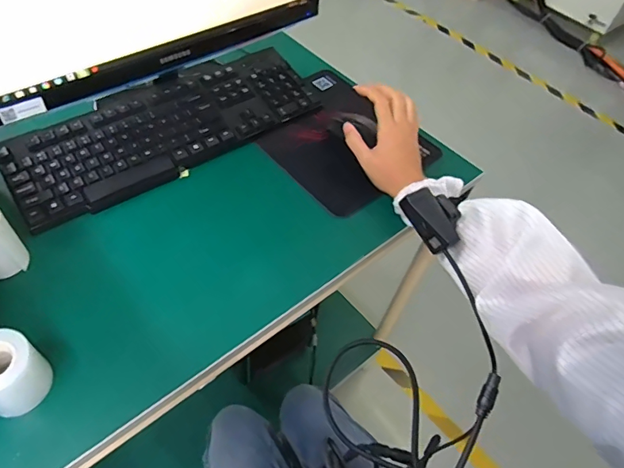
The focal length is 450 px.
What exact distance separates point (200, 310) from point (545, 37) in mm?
2150

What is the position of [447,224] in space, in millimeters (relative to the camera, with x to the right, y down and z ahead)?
(143, -10, 497)

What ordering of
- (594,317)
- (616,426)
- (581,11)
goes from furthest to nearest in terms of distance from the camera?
(581,11) > (594,317) > (616,426)

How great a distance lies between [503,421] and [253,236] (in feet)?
2.577

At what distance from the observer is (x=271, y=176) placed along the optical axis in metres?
0.618

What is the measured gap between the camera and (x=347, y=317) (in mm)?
1085

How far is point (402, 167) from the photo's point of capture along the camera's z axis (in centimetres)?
57.0

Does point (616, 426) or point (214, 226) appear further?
point (214, 226)

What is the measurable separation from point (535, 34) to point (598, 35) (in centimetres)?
24.3

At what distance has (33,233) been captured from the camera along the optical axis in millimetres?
518

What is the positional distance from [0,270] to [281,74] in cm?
46.5

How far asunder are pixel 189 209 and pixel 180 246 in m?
0.052

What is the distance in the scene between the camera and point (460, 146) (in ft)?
7.005

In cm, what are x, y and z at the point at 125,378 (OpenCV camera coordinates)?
(-21.2, 16.3, 50.0)

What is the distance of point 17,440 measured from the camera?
0.425 meters

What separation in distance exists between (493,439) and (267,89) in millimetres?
919

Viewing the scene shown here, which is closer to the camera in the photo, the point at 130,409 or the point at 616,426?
the point at 616,426

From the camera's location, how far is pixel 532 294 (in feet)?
1.411

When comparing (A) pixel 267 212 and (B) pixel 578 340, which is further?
(A) pixel 267 212

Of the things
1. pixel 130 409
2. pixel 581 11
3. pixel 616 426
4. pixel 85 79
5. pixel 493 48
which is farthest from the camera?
pixel 493 48

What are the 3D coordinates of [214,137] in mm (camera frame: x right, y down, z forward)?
(-134, -133, 612)

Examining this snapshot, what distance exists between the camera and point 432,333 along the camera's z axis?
975mm

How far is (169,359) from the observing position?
53.0 cm
